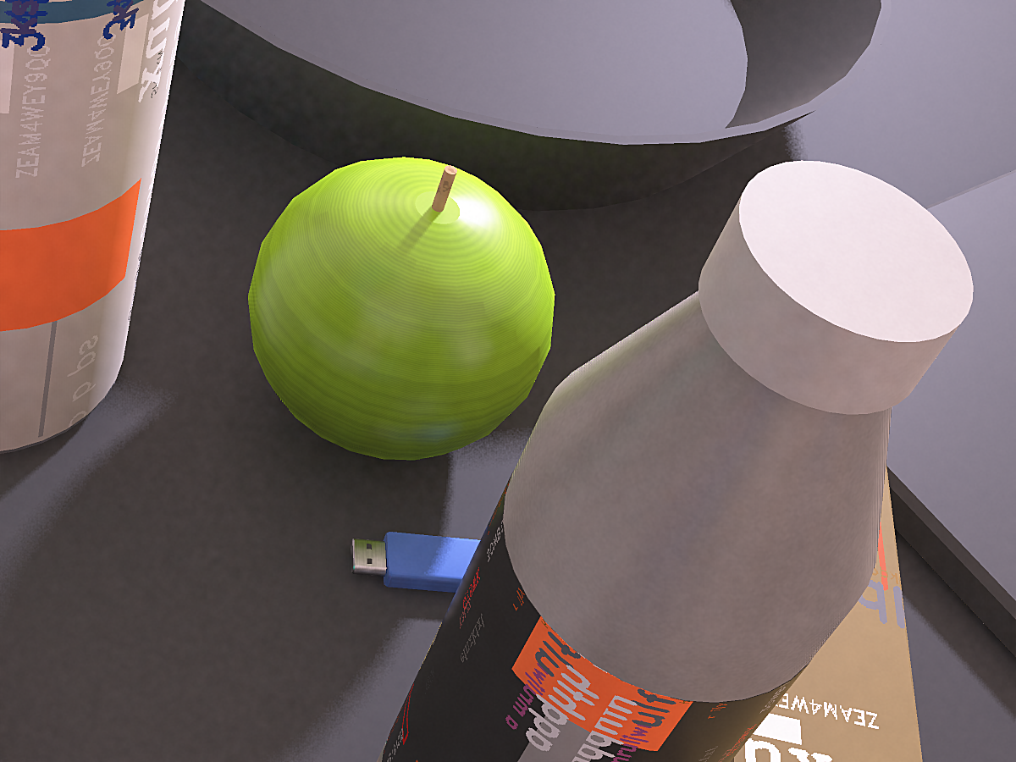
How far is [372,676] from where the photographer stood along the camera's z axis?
12.40 inches

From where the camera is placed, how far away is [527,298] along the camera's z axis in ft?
1.060

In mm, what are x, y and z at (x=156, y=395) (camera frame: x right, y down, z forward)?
(-75, 3, 345)

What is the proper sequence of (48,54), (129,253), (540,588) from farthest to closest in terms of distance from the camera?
(129,253), (48,54), (540,588)

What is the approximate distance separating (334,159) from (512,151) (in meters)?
0.054

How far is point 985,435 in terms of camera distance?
395 mm

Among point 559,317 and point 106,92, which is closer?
point 106,92

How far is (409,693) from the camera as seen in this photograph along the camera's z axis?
10.91 inches

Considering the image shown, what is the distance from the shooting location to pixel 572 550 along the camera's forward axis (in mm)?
210

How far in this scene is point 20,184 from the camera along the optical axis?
0.875 ft

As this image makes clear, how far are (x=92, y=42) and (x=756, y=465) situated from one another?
12.7cm

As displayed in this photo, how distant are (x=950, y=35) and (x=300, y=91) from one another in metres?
0.261

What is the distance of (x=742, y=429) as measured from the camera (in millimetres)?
196

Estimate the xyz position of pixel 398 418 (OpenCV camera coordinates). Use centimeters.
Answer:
(-2.2, 0.7, 31.8)

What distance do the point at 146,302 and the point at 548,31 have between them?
0.540 feet

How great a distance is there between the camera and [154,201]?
0.383 metres

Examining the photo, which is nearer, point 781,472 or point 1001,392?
point 781,472
